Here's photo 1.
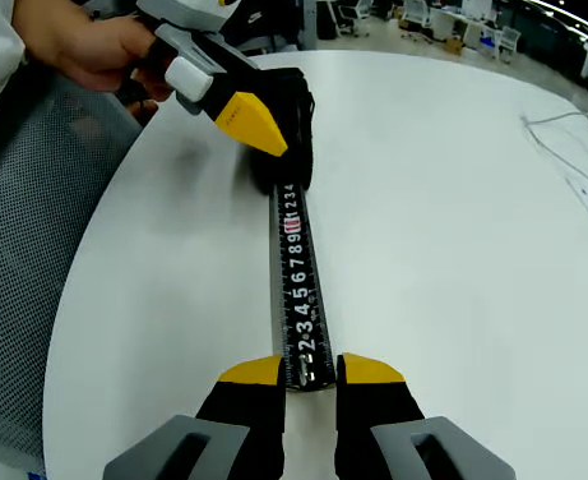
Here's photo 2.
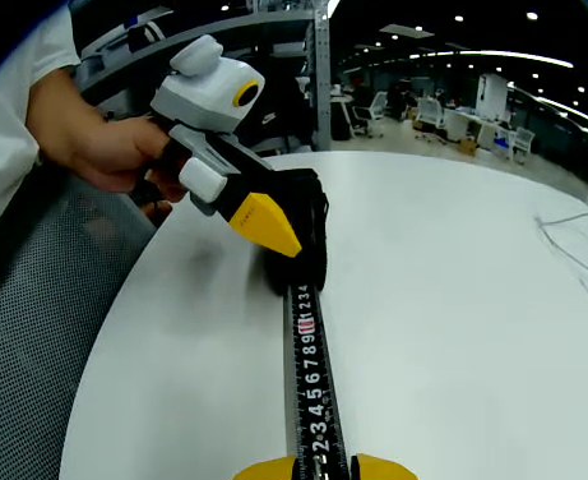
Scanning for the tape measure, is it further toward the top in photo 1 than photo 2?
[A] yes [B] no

A

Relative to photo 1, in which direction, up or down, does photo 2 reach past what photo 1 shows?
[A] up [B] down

A

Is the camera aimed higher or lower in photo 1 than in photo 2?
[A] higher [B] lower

B

